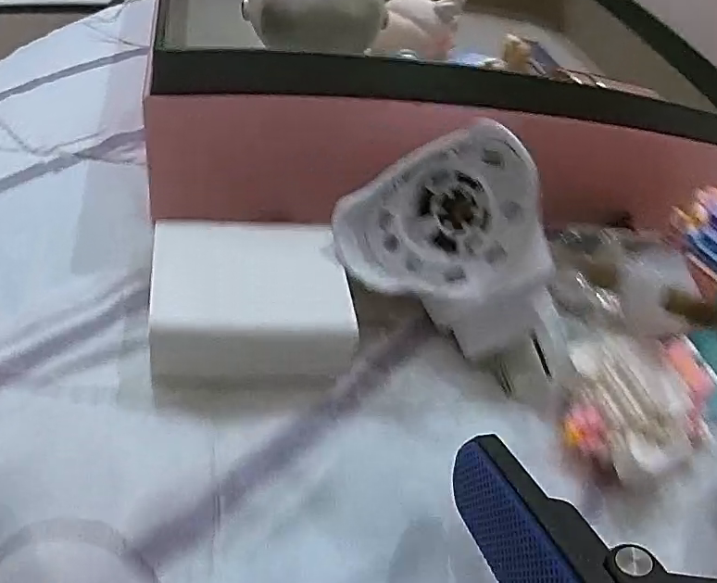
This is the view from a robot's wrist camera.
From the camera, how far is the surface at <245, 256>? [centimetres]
14.2 cm.

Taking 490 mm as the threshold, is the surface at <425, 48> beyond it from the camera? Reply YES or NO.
NO

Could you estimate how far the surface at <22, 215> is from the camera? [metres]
Somewhere near 0.157 m.

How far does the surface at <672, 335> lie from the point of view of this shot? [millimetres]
It's 146 mm away.

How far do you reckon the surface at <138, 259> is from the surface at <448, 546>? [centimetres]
Straight line: 11.6 cm.

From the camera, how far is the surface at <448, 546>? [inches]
About 4.8 in from the camera.

